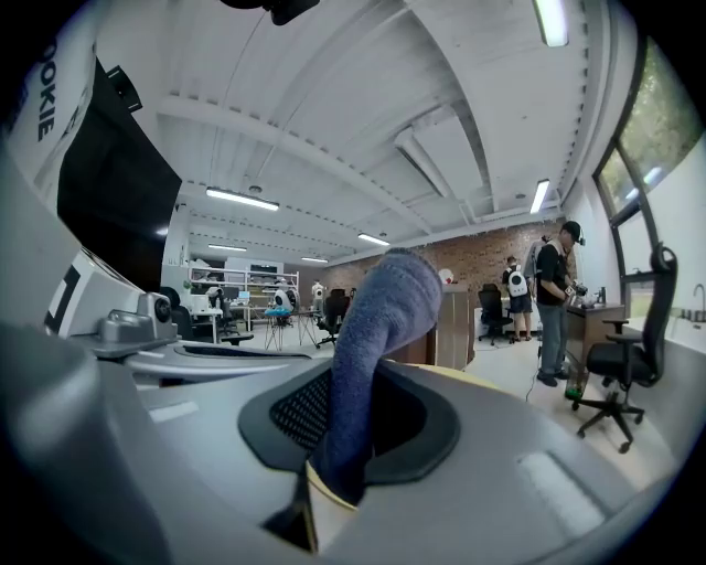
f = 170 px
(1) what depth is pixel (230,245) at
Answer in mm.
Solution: Approx. 4347 mm
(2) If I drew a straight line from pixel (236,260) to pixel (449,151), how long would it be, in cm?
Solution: Approx. 592.4 cm
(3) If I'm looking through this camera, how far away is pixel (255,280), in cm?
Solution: Approx. 483.2 cm
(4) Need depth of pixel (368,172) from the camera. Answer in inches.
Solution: Approx. 94.1 in
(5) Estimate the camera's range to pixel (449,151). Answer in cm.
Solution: Approx. 151.4 cm
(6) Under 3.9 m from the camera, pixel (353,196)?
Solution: Yes
